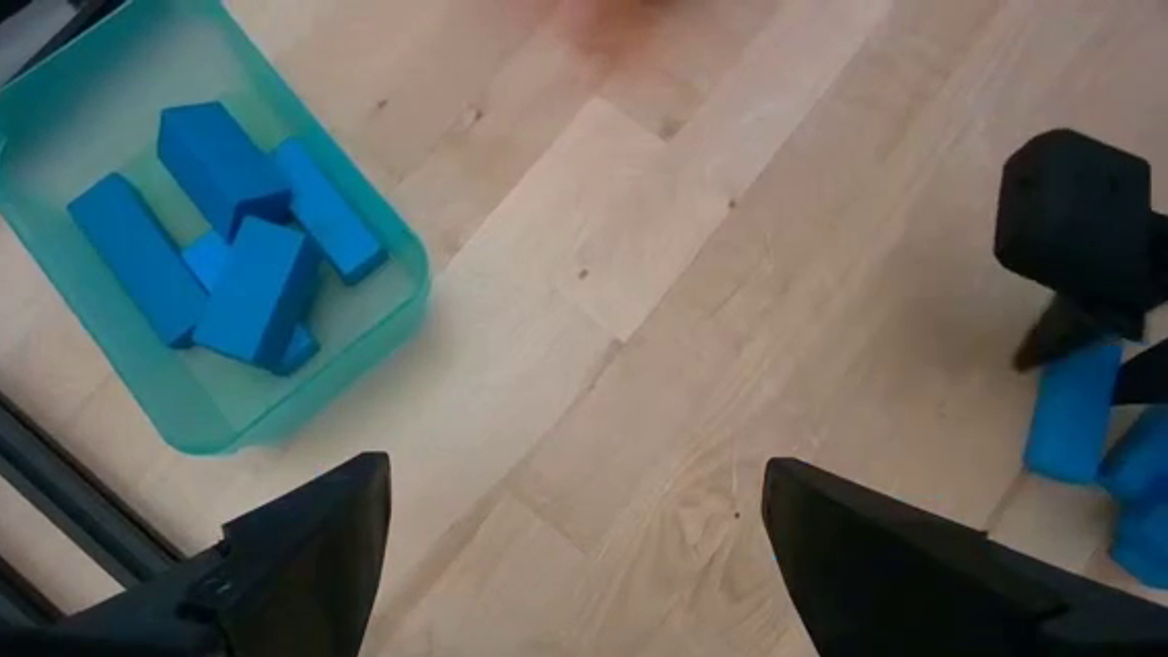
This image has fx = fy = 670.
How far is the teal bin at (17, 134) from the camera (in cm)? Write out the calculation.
True span ≈ 21.2 cm
Opposite edges: (71, 42), (336, 399)
Span in the image = √((336 − 71)² + (399 − 42)²) = 445 px
Depth = focal length × true span ÷ span in the image = 670 × 21.2 ÷ 445 = 31.9 cm
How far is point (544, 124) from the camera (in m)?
0.35
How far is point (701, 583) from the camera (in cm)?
31.1
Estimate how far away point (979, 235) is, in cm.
34.2
